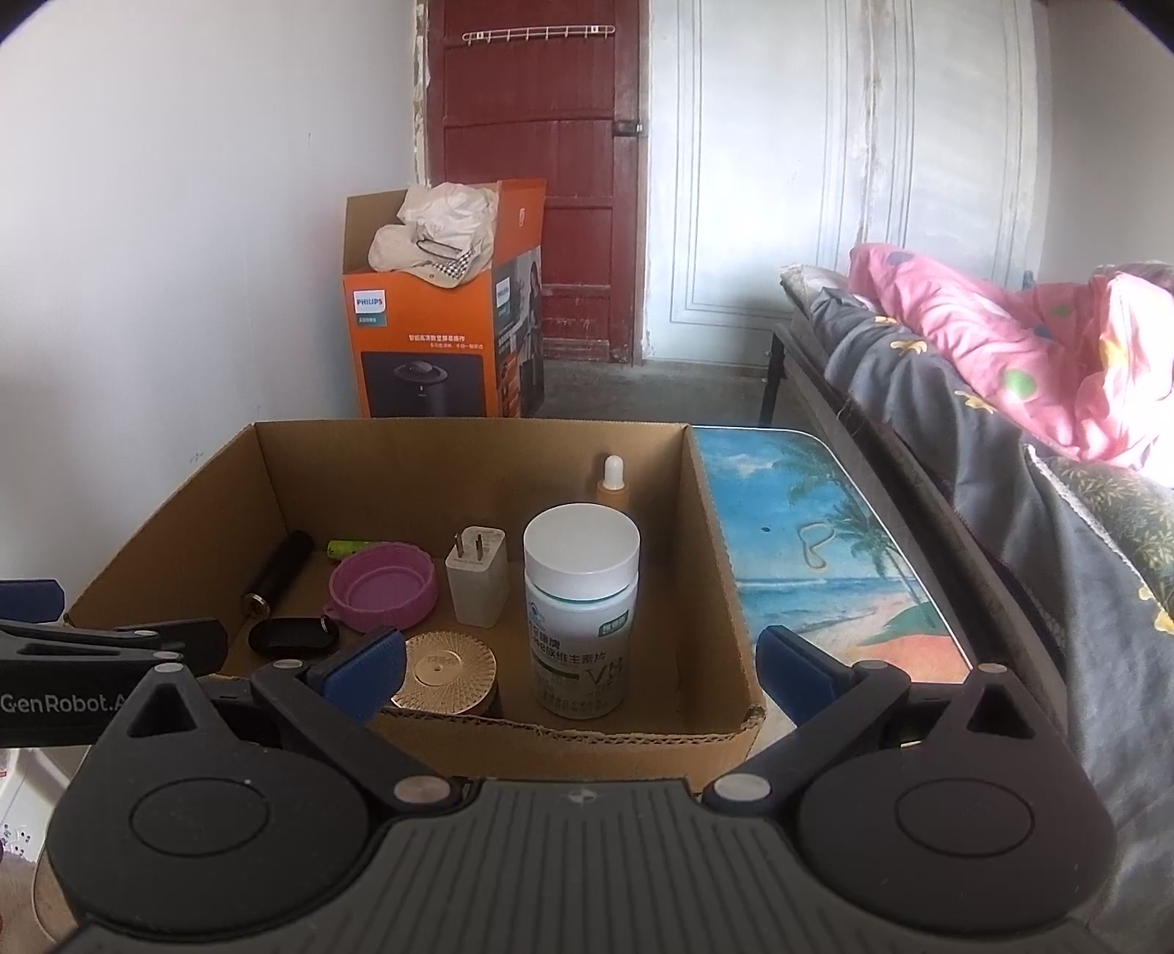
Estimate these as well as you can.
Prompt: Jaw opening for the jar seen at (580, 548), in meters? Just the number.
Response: 0.043

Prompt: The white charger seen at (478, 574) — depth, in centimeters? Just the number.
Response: 30.2

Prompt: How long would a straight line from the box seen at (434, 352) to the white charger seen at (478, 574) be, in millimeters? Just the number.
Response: 1095

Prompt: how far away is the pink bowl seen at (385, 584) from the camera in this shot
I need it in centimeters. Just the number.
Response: 33.7

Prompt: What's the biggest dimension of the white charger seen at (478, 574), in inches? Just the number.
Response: 2.4

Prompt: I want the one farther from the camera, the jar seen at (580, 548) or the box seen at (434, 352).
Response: box

